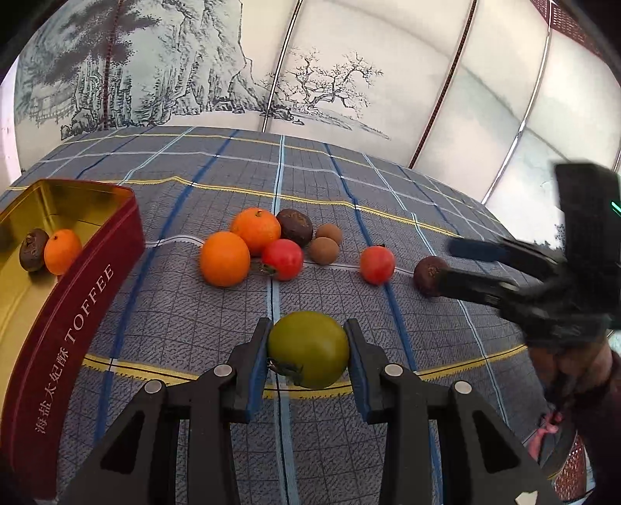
A laser rangefinder at the camera fires one pulse that strikes both the green tomato at (309, 350) and the red tomato at (282, 259). Does the reflection off the green tomato at (309, 350) come back earlier? yes
Dragging both straight at the camera, does the green tomato at (309, 350) reach it before the red tomato at (282, 259)? yes
